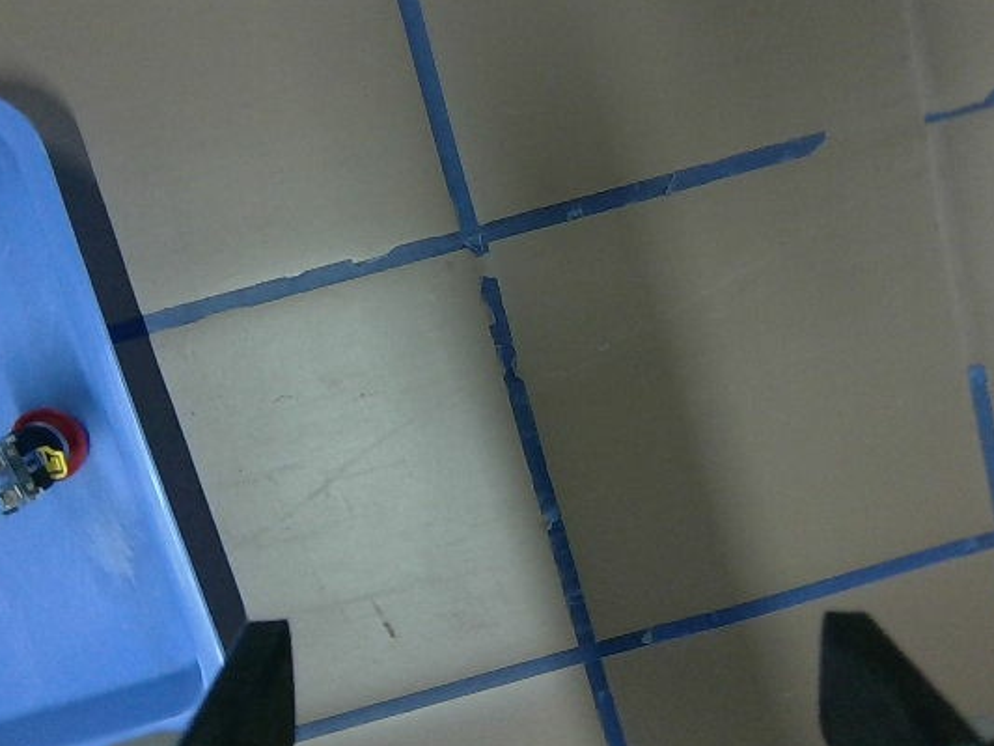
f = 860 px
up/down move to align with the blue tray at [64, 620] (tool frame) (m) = down by 0.128
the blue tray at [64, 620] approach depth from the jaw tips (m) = 0.281
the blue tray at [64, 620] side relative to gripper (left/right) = left
